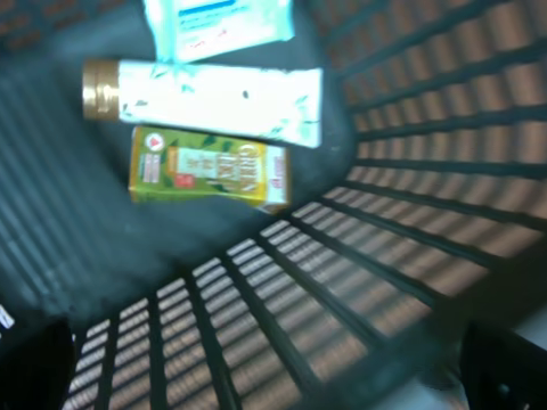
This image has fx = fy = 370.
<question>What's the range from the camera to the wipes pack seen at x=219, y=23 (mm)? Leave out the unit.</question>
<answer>312</answer>
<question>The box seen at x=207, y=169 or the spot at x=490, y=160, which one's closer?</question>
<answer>spot at x=490, y=160</answer>
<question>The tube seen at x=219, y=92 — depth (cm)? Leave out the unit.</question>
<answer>32.1</answer>
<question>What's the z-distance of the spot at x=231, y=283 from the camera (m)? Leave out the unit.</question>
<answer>0.292</answer>
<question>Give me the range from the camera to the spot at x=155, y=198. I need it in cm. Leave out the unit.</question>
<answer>31.6</answer>
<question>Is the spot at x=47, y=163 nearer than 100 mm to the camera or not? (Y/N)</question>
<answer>N</answer>
